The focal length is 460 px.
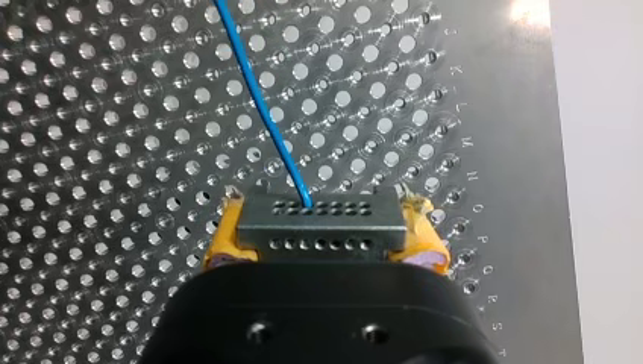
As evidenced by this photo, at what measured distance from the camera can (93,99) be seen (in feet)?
0.909

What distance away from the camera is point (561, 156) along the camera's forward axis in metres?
0.259

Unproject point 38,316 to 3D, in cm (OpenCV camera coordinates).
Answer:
(-20.4, 8.7, 32.9)

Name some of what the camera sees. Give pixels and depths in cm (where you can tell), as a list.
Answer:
- connector [317, 217]
- blue cable [261, 114]
- bench [114, 152]: 28.5 cm

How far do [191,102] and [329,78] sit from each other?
3.29 inches

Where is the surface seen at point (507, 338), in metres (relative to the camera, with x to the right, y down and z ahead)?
(0.118, 0.093, 0.295)

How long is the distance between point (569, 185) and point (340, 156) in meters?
0.147

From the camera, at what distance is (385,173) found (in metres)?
0.271

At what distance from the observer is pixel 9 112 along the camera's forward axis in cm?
28.5

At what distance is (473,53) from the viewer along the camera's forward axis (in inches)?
9.81

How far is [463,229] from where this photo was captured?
10.90 inches

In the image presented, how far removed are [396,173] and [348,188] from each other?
0.100 ft

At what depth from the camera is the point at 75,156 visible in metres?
0.289

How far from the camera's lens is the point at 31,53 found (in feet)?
0.890

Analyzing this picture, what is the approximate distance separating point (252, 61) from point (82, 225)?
0.520 feet
